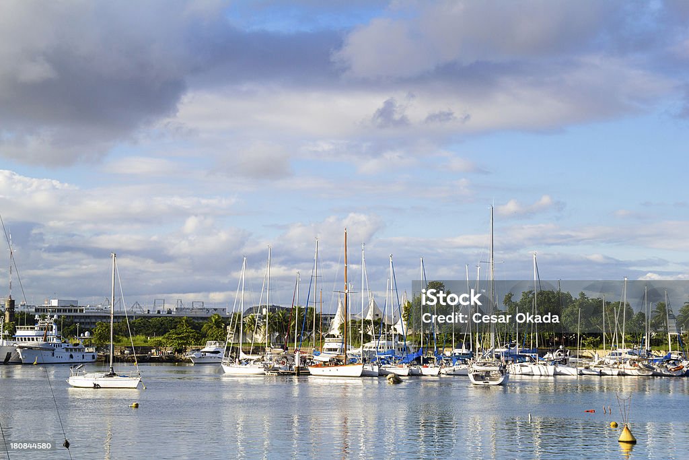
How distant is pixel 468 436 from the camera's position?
65125 millimetres

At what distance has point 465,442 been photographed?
202 feet

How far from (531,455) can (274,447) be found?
16.5 meters

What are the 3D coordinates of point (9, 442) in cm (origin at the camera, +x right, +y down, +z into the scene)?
(-2278, 1439, 6016)

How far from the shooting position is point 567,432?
2625 inches

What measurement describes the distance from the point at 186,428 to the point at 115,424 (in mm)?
5929

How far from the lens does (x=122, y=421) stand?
2827 inches

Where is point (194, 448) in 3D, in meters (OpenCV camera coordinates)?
(-9.65, 14.10, 57.12)

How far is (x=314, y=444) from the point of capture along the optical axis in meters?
59.7

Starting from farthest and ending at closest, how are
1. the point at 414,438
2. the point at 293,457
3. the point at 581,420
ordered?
the point at 581,420, the point at 414,438, the point at 293,457

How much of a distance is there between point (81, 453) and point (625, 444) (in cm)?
3559

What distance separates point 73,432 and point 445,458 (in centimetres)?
2866

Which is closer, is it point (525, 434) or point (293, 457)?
point (293, 457)

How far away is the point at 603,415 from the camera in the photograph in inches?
3113

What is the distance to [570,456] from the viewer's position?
180ft

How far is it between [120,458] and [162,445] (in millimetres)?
5440

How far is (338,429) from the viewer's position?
6812cm

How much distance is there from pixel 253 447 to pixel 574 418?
3174cm

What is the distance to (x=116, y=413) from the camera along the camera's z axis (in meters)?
78.5

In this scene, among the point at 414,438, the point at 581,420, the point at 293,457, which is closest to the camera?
the point at 293,457

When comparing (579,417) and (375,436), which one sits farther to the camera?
(579,417)

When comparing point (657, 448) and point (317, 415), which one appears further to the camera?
point (317, 415)

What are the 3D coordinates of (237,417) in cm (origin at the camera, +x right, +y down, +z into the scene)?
(-921, 1615, 7650)
